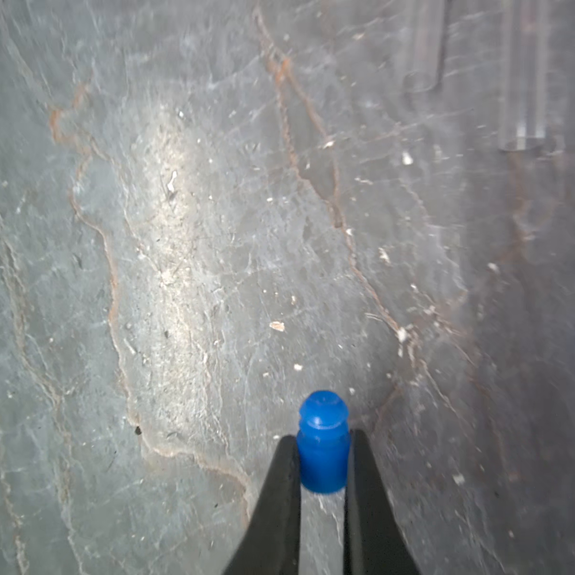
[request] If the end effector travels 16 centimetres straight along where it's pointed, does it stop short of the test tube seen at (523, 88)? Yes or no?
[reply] no
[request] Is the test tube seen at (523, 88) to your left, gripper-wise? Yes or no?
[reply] no
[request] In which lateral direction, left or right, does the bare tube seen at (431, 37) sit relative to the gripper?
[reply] right
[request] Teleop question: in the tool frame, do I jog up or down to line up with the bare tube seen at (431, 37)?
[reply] up
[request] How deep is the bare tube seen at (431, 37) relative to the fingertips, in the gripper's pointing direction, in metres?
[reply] 0.107 metres
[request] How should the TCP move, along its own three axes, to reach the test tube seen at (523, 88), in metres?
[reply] right 0.090 metres, up 0.094 metres and forward 0.098 metres
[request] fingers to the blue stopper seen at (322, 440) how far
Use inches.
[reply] 0.5 inches
